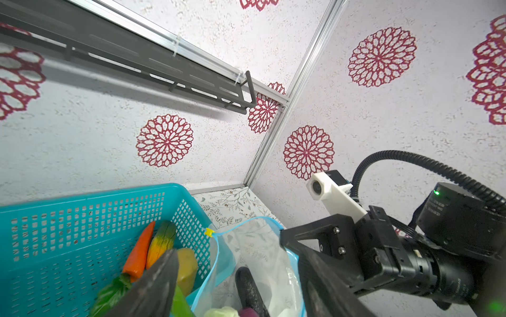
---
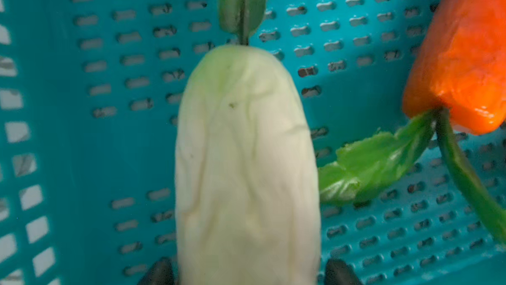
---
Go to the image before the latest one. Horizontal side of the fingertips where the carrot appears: left
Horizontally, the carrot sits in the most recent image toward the right.
